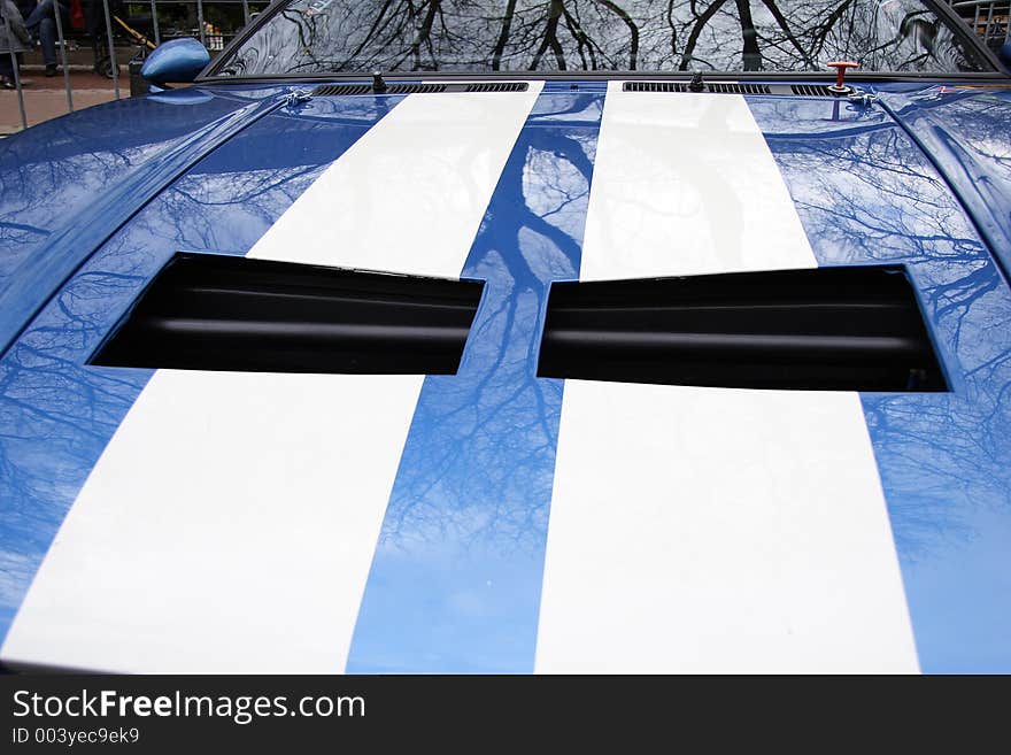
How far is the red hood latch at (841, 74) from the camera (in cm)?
191.0
